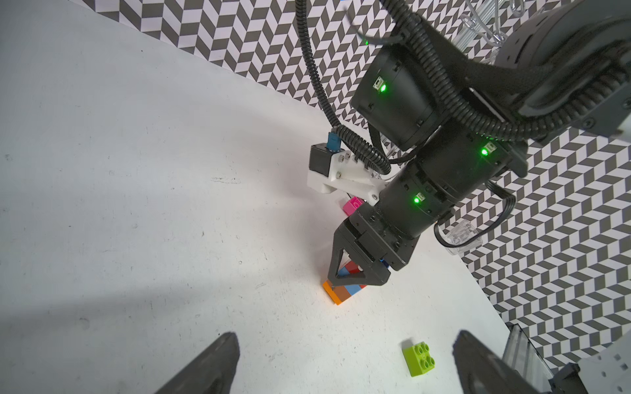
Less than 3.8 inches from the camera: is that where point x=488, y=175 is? nope
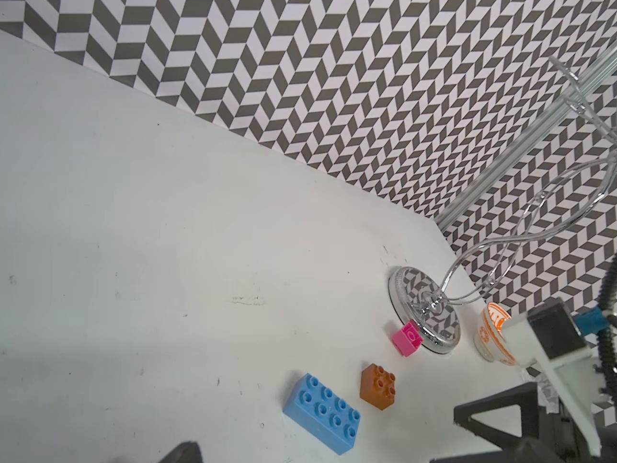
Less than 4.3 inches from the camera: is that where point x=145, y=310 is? nope
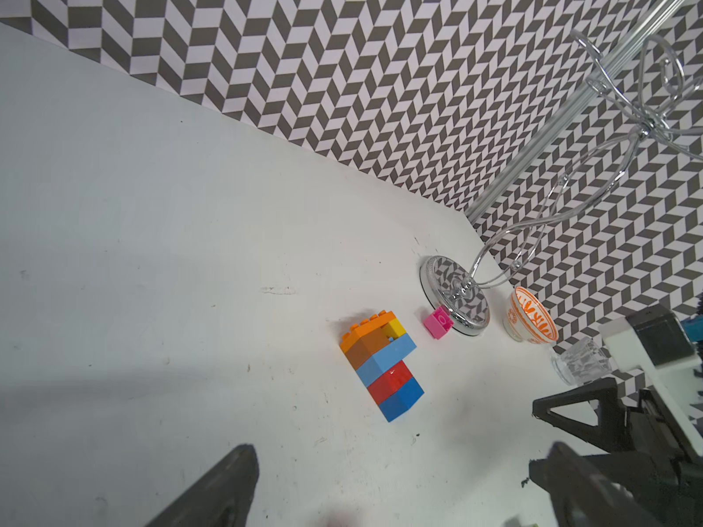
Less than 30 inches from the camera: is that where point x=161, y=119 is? yep
